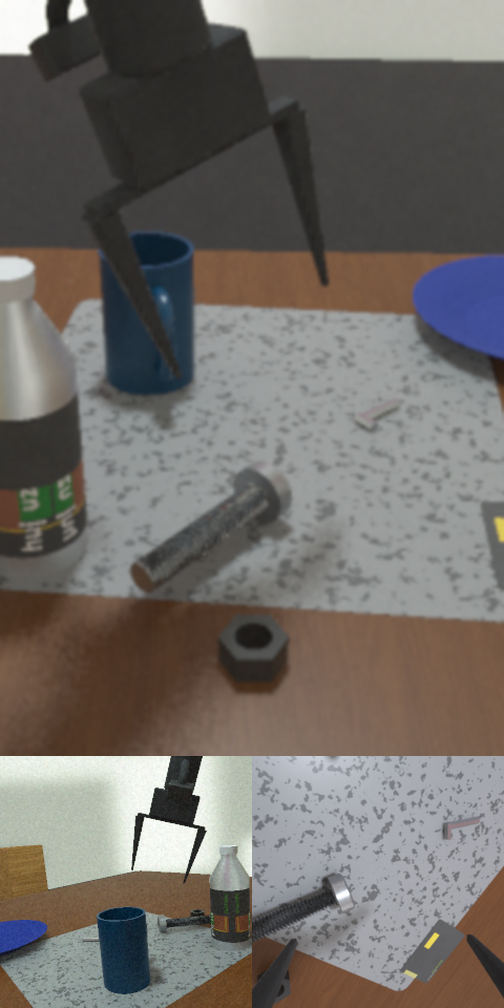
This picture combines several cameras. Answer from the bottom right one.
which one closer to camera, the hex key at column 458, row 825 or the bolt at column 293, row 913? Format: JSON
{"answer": "bolt"}
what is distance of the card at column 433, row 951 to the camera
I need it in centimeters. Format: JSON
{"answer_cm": 37.0}
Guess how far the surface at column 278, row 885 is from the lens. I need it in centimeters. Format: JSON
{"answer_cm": 26.6}
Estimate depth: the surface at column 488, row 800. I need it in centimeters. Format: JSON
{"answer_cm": 31.5}
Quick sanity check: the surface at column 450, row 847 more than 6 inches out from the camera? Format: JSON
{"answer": true}
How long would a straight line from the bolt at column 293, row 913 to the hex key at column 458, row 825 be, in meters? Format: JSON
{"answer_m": 0.195}
